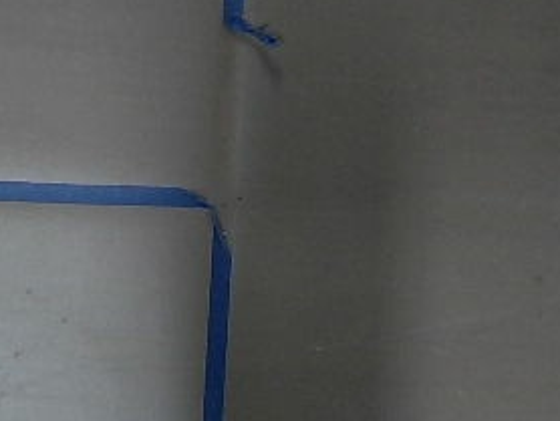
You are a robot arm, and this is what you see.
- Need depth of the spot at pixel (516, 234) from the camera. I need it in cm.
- The range from the camera to the spot at pixel (516, 234) is 48.6 cm.
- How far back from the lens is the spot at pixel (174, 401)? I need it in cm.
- In this image, the depth of the spot at pixel (174, 401) is roughly 47.5 cm.
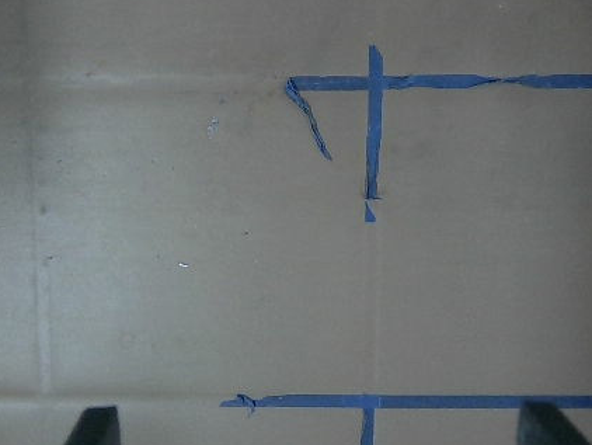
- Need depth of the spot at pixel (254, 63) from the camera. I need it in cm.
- The range from the camera to the spot at pixel (254, 63) is 46.4 cm.
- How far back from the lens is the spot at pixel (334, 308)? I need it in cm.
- In this image, the depth of the spot at pixel (334, 308) is roughly 49.8 cm.
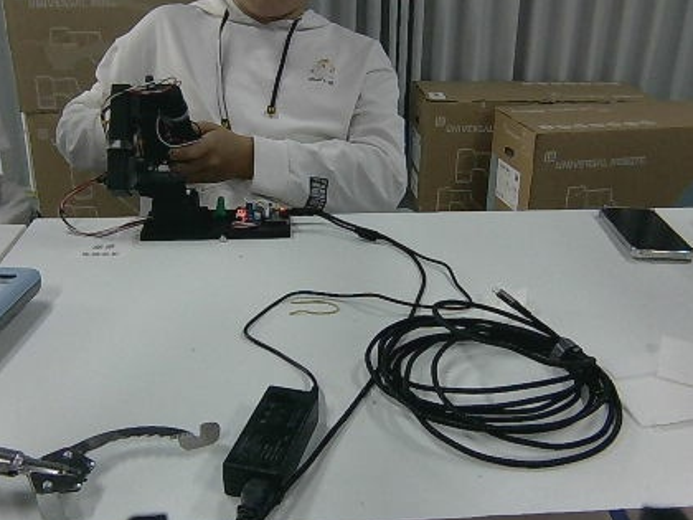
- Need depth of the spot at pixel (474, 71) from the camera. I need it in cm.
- The range from the camera to the spot at pixel (474, 71) is 328.5 cm.
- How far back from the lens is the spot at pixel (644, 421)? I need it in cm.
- In this image, the depth of the spot at pixel (644, 421) is roughly 65.9 cm.
